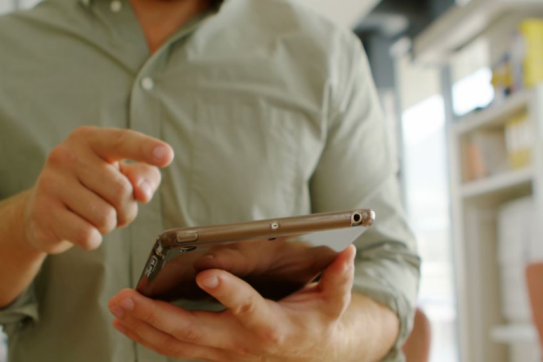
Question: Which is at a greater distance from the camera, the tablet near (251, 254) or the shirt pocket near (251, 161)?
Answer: The shirt pocket.

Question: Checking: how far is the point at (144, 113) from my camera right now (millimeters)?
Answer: Approx. 979 mm.

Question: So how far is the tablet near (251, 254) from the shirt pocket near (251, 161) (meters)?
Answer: Approx. 0.278 m.

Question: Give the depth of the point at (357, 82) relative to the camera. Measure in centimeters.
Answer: Approx. 107.0 cm.

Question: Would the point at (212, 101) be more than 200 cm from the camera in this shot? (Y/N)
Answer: N.

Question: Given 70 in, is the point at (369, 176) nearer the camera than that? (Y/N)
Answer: Y.

